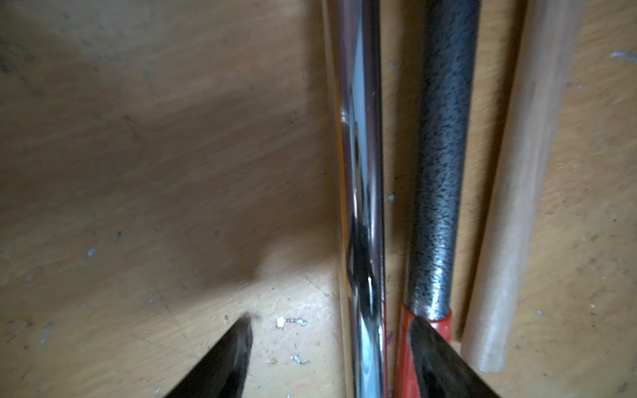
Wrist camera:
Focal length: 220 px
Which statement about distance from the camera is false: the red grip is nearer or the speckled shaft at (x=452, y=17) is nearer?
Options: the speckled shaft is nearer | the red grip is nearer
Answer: the red grip is nearer
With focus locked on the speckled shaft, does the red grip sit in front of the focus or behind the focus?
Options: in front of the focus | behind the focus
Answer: behind the focus
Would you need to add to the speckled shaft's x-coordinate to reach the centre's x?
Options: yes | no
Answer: no
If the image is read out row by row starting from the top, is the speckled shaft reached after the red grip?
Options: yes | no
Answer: no
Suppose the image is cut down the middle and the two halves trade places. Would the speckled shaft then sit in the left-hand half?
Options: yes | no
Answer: yes
